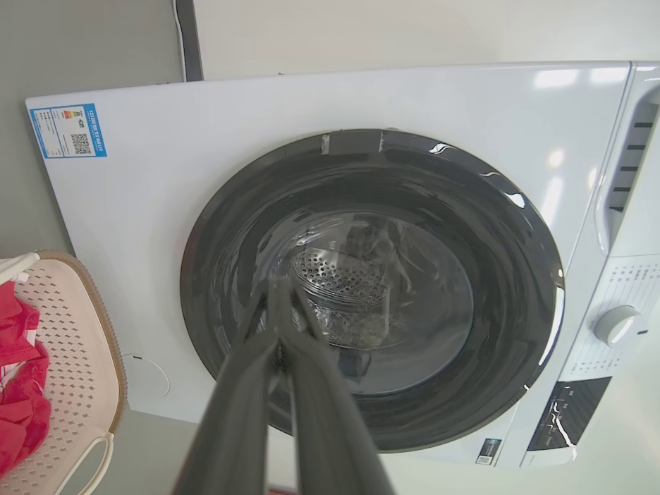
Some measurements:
### Need depth of point (433,283) from the camera. Answer in centimeters. Just the number.
47.3

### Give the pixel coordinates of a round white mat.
Not in this picture.

### What's the range from the camera to point (139,402)? Answer in centimeters. Just the number.
61.9

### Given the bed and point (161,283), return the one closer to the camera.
Not visible.

### The basket vs point (240,39): is the first one nearer the camera? True or false?
True.

